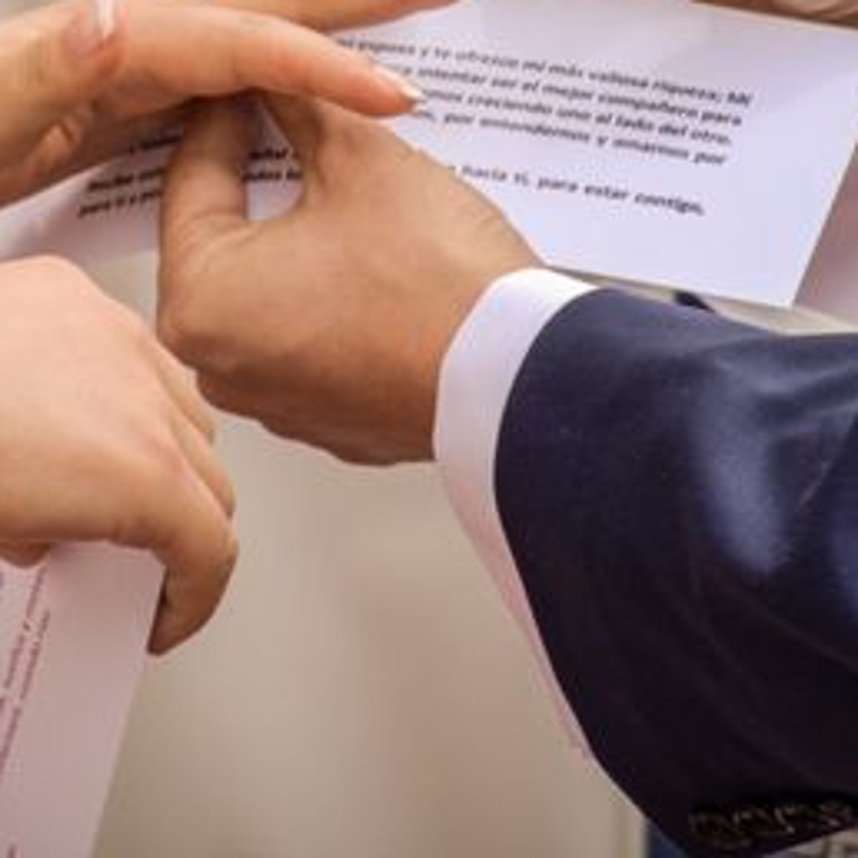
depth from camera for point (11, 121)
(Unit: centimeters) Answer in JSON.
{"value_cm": 95.6}
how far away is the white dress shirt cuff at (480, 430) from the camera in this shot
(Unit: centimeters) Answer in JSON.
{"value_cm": 88.5}
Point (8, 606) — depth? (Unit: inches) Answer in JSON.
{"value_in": 34.2}
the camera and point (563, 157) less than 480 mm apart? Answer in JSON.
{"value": false}
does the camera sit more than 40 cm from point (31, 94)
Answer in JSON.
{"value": true}
